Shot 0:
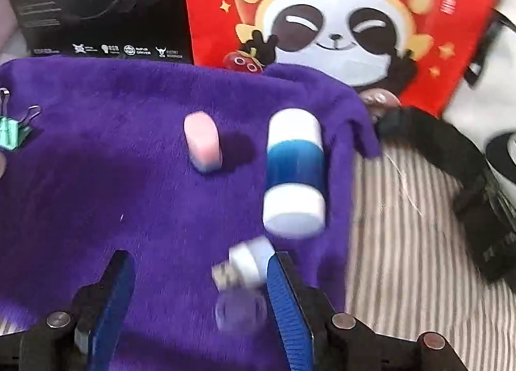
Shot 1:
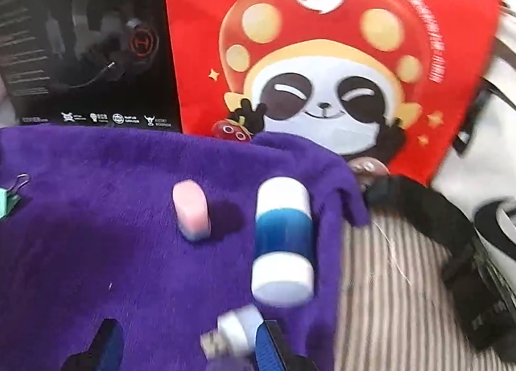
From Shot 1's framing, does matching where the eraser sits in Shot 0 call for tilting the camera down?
yes
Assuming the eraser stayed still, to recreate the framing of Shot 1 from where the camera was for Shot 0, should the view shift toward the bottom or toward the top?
toward the top
